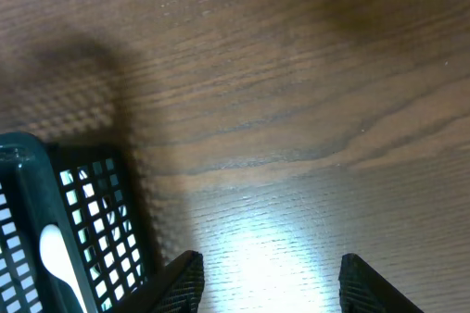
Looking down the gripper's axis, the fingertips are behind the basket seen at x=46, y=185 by 2.7 inches.
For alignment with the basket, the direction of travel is left.
